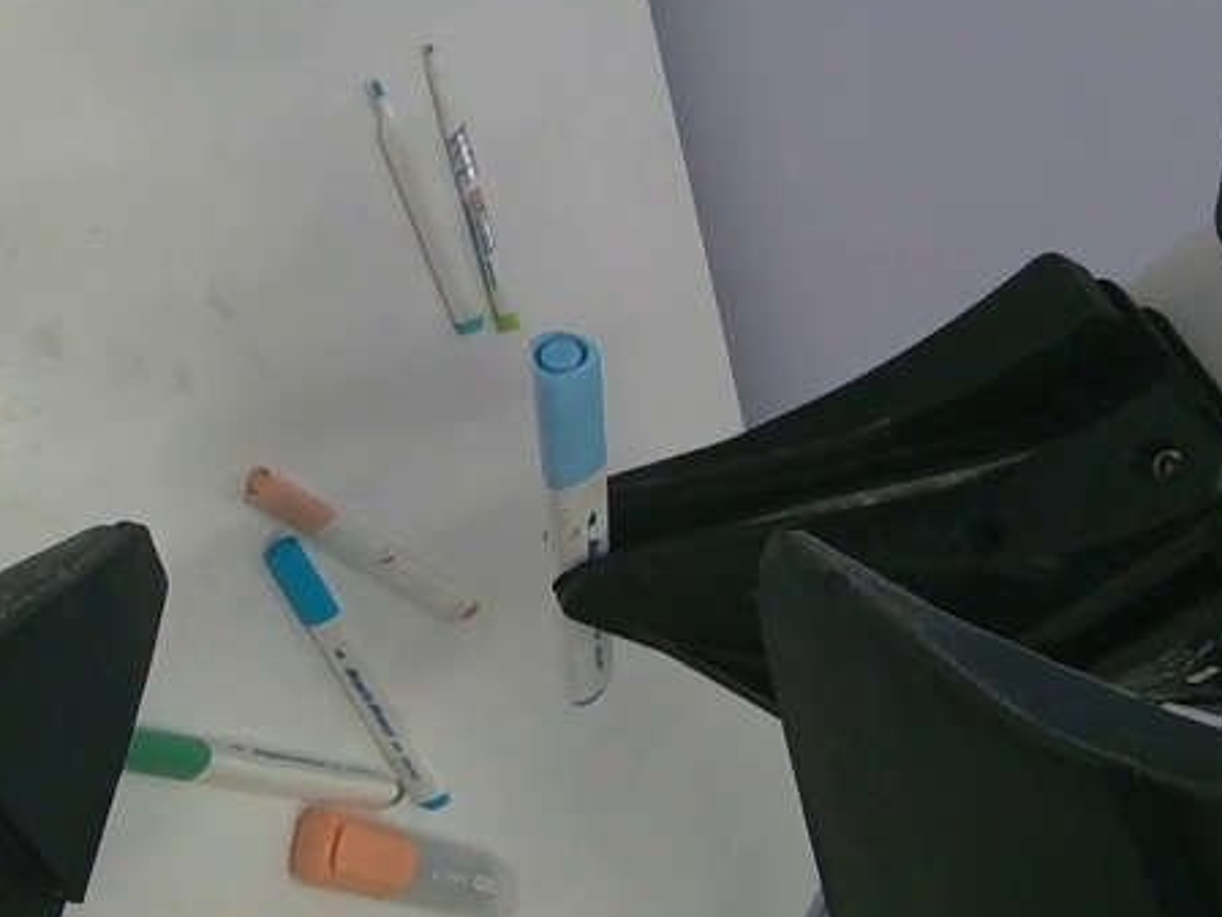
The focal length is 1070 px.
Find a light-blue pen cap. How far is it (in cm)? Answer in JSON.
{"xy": [564, 360], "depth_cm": 18.0}
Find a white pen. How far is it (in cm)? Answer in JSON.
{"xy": [436, 229], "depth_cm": 45.4}
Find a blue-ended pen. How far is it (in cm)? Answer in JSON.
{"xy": [298, 578], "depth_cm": 35.4}
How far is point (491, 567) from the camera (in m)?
0.460
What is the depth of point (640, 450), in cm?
59.5
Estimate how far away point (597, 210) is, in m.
0.597
